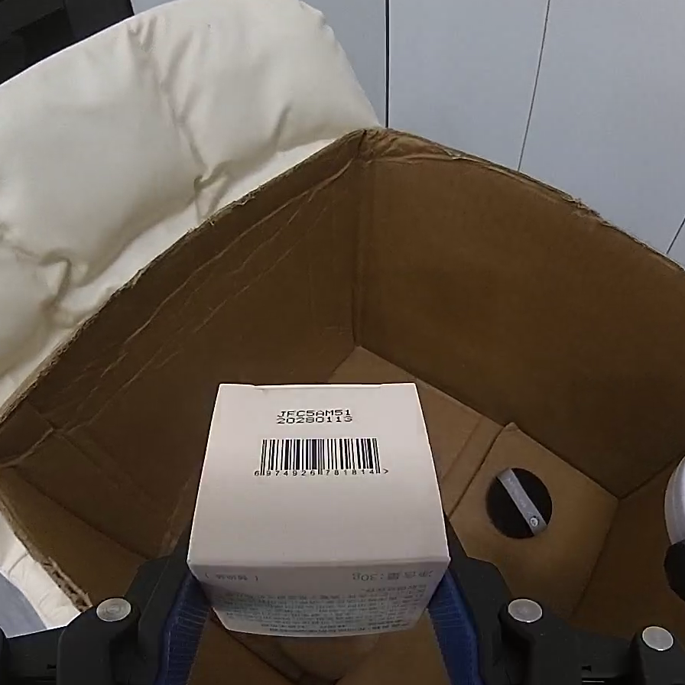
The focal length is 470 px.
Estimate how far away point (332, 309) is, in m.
0.357
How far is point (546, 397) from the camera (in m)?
0.321
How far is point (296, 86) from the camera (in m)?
0.326
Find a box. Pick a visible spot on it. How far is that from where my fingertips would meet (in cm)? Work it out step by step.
Where the fingertips would meet: pixel (315, 525), depth ≈ 13.1 cm
Box: pixel (316, 521), depth ≈ 8.9 cm
Forward = object depth - fingertip depth = 8.9 - 13.1 = -4.2 cm
Right of the fingertips ≈ 0.0 cm
Down from the fingertips ≈ -1.2 cm
Distance = √(forward² + right² + down²) = √((-4.2)² + 0.0² + (-1.2)²) = 4.4 cm
